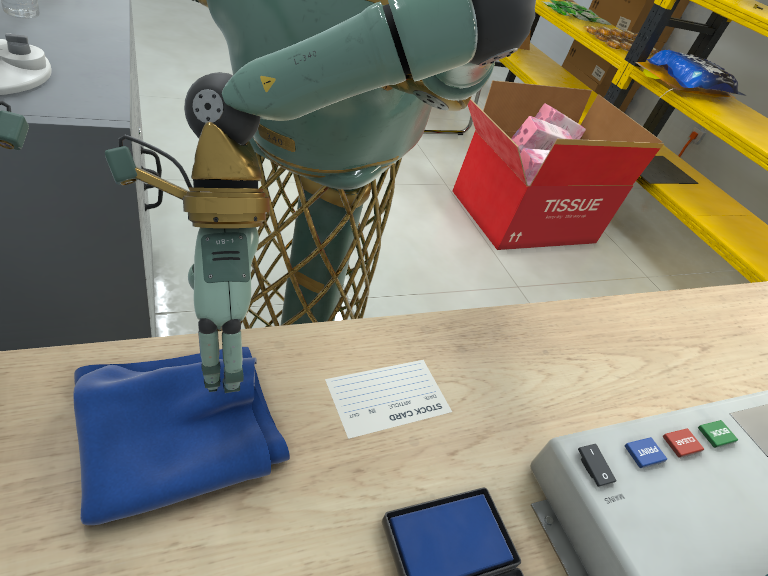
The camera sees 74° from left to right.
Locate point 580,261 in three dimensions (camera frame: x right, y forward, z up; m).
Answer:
(0.980, 2.558, 0.132)

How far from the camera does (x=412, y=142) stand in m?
0.85

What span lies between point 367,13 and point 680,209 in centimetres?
249.6

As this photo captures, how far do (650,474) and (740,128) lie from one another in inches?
91.05

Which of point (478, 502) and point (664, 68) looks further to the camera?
point (664, 68)

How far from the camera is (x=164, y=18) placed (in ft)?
11.74

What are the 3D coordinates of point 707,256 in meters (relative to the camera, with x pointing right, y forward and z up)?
(1.834, 2.908, 0.179)

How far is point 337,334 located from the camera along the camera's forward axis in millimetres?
623

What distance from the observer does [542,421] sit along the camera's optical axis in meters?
0.60

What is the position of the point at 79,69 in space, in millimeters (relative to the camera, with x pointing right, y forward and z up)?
(-561, 945, 403)

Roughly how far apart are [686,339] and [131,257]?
100.1cm

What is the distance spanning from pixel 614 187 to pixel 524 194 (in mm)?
523

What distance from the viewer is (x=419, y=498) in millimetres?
495

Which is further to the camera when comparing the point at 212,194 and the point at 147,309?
the point at 147,309

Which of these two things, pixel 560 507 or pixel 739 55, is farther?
pixel 739 55

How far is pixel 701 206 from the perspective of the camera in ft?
8.08

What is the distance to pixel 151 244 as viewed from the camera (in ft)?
5.84

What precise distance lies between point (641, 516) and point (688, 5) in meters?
4.14

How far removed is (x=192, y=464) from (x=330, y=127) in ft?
1.42

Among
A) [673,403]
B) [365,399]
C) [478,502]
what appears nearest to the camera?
[478,502]

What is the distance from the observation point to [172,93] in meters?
2.83

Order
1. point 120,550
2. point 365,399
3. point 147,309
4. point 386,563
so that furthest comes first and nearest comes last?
point 147,309 → point 365,399 → point 386,563 → point 120,550

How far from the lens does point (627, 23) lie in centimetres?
344.7
